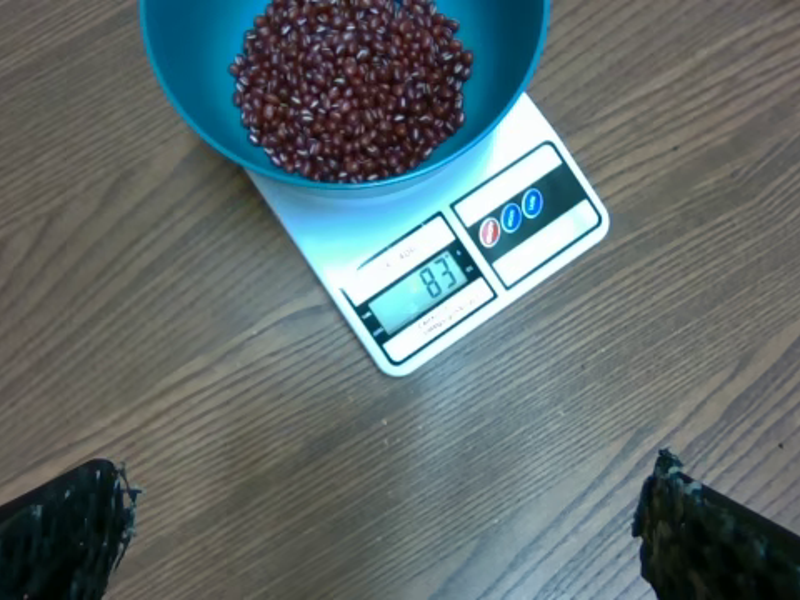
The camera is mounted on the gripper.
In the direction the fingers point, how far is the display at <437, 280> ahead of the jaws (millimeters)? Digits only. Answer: 195
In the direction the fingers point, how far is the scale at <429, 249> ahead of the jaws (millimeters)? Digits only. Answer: 202
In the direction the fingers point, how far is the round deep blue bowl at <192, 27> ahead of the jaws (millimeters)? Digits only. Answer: 208
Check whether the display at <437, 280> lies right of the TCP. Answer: Yes.
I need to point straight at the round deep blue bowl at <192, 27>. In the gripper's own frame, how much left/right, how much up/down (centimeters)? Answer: left 9 and up 8
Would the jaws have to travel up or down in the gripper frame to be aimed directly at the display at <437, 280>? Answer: down
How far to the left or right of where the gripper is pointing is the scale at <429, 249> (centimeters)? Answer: right 2
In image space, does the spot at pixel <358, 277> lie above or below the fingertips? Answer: Above.
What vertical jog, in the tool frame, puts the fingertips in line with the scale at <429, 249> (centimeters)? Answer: down 3
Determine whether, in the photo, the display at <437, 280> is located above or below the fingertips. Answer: Above.
